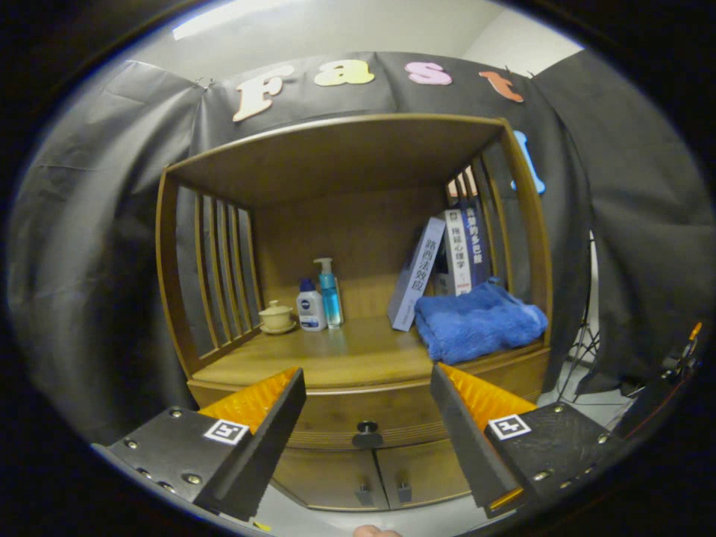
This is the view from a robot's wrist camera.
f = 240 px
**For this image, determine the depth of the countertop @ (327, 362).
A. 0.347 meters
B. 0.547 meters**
A. 0.347 meters

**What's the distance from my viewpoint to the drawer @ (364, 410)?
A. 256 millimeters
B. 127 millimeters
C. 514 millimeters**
A. 256 millimeters

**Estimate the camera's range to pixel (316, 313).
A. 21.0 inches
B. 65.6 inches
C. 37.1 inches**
A. 21.0 inches

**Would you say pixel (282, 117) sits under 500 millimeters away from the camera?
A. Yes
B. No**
B. No

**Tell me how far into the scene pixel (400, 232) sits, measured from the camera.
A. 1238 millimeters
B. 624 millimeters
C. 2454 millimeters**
B. 624 millimeters

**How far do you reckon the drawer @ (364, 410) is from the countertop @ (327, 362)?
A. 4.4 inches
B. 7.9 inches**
A. 4.4 inches

